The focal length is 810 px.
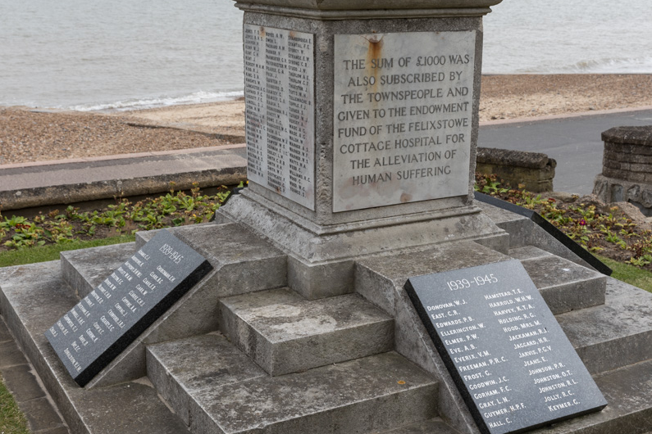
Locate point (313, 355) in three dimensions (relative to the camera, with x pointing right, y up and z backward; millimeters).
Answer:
(-64, -729, -4266)

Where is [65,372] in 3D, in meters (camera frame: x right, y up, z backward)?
(-1.45, -0.86, -4.56)

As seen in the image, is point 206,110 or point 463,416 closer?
point 463,416

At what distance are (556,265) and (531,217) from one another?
61cm

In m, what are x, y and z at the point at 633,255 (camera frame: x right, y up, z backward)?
(2.73, -0.35, -7.12)

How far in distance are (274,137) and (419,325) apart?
1.65 m

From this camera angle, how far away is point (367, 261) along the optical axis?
4769 mm

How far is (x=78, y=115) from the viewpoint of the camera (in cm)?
2097

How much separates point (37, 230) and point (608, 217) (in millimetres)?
5558

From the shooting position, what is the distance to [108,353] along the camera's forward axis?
4456 millimetres

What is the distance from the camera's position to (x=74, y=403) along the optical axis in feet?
13.9

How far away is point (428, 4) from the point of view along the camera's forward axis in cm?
465

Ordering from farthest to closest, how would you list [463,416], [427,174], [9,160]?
1. [9,160]
2. [427,174]
3. [463,416]

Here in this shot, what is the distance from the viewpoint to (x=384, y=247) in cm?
492

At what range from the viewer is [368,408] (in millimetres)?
3972

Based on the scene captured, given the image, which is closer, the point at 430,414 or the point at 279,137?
the point at 430,414

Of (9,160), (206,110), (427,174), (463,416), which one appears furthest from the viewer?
(206,110)

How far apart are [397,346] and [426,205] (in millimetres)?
1037

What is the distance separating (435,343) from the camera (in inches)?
165

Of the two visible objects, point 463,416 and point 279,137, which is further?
point 279,137

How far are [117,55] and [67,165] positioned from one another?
32.7 m

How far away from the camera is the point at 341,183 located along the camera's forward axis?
4751 millimetres

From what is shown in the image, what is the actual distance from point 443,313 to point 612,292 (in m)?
1.73
